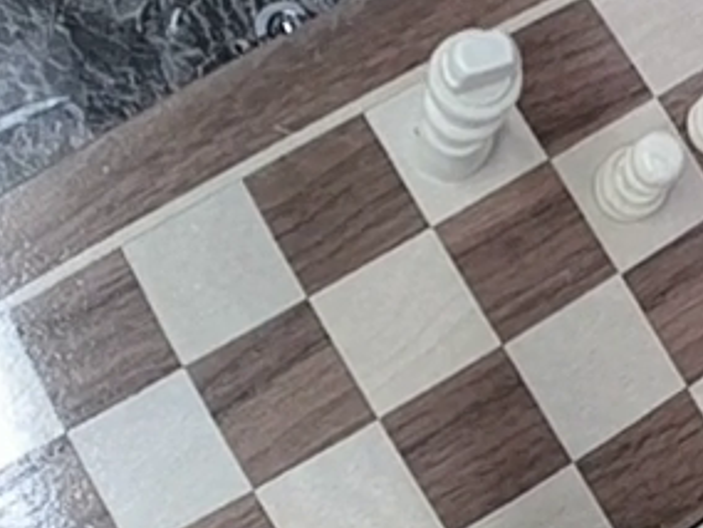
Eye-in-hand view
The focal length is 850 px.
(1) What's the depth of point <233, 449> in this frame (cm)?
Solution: ~17.7 cm
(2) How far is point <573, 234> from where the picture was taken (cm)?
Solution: ~18.2 cm
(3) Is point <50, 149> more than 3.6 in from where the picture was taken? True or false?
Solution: true
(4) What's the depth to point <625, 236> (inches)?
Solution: ~7.2 in
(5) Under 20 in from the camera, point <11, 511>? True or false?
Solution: true
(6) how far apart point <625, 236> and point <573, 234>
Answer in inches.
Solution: ~0.5 in
